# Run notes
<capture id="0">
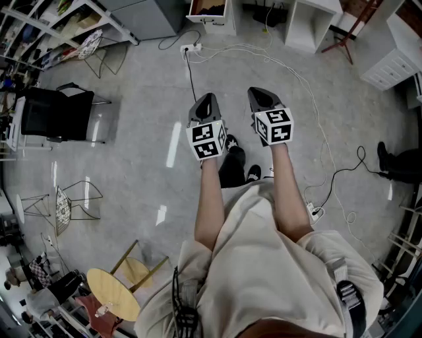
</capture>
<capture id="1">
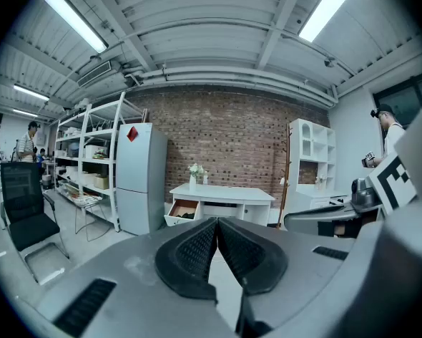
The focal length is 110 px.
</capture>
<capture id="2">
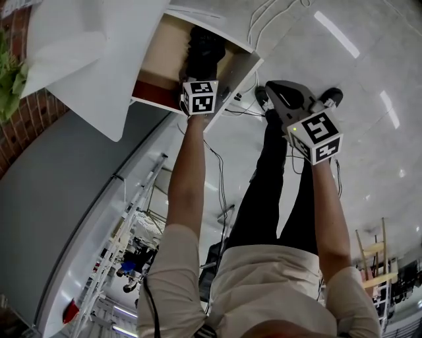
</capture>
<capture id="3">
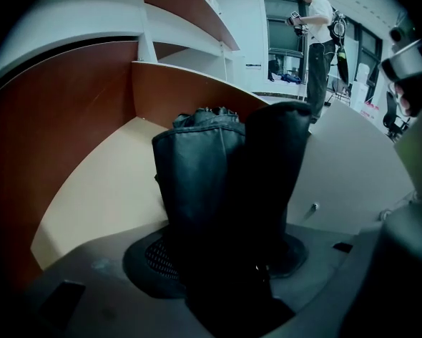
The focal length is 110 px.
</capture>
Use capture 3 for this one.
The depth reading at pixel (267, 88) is 2.0 meters.
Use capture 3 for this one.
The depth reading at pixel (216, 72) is 0.5 meters.
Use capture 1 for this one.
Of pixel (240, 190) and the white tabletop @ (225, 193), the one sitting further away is pixel (240, 190).
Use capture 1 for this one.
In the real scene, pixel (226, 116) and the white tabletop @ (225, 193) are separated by 1.2 meters, point to point.
